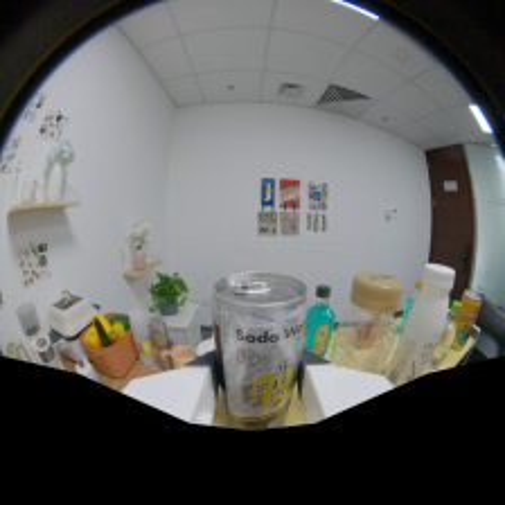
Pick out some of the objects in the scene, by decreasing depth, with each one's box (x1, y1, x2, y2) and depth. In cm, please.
- green potted plant: [149, 273, 189, 316], 122.1 cm
- pink vase: [133, 250, 147, 271], 116.3 cm
- brown basket: [79, 329, 138, 379], 43.5 cm
- green glass bottle: [304, 284, 336, 356], 21.7 cm
- clear jar with lid: [329, 271, 404, 374], 11.0 cm

